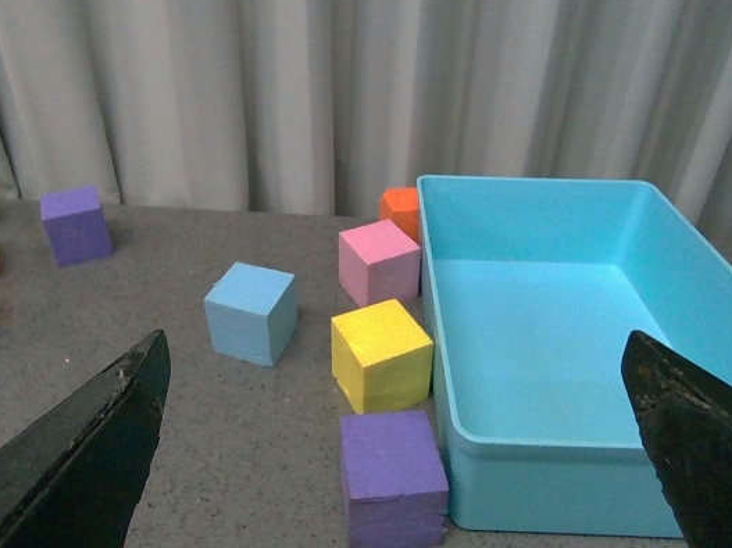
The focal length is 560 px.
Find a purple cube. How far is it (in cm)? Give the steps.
Pixel: (393, 475)
Endpoints: (343, 484), (447, 477)
Size in pixels = √((447 - 343)² + (484 - 477)²) = 104 px
Real size ≈ 6.0 cm
Depth = focal length · real size / size in pixels = 560 · 6.0 / 104 = 32.3 cm
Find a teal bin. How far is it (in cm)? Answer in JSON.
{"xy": [561, 348], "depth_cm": 49.7}
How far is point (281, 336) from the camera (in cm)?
48.3
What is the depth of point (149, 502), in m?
0.368
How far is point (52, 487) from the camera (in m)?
0.066
